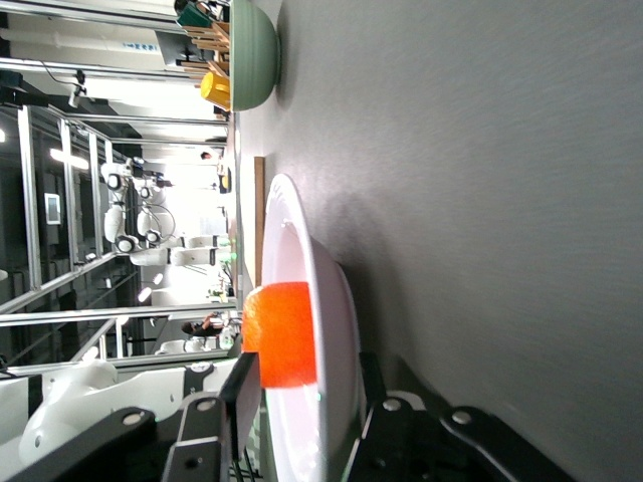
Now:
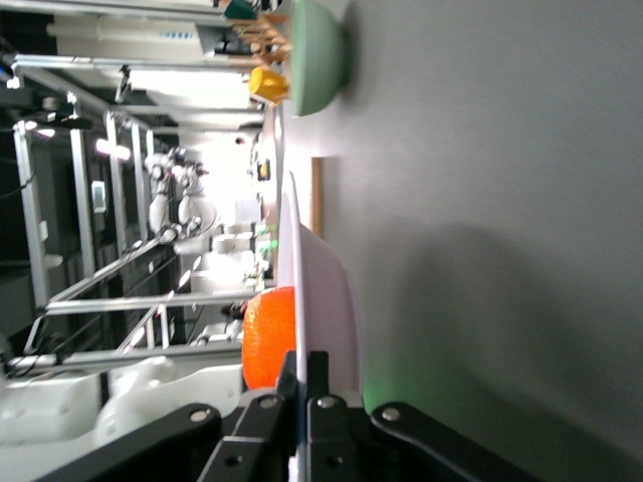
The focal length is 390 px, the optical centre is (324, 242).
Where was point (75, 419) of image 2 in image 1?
out of view
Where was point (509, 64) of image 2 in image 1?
[373, 33]
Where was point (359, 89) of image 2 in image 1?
[288, 84]
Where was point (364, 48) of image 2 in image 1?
[290, 44]
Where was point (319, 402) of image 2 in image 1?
on the gripper
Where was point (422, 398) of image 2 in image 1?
hidden
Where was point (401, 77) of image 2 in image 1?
[312, 64]
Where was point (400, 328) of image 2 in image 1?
hidden
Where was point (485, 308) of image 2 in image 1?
[363, 262]
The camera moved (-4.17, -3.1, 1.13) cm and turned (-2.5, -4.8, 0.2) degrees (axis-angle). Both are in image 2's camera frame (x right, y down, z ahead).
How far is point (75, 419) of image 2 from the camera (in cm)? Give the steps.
Match in image 1: out of view, so can't triangulate
Depth ~ 72.8 cm
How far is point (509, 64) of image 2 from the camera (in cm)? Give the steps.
Match in image 1: (373, 33)
Lens distortion: small
Corrected for the turn = (373, 33) rotated by (2.5, 4.8, -0.2) degrees = (408, 7)
Parallax in x = 408 - 509 = -101 px
Pixels from centre = 408 - 324 = 84 px
Depth = (focal length * move right - pixels from centre * move ahead) / parallax = (390 * (-4.17) - 84 * 1.13) / (-101) = (-1626.3 - 94.92) / (-101) = -1721.22 / (-101) = 17.0 cm
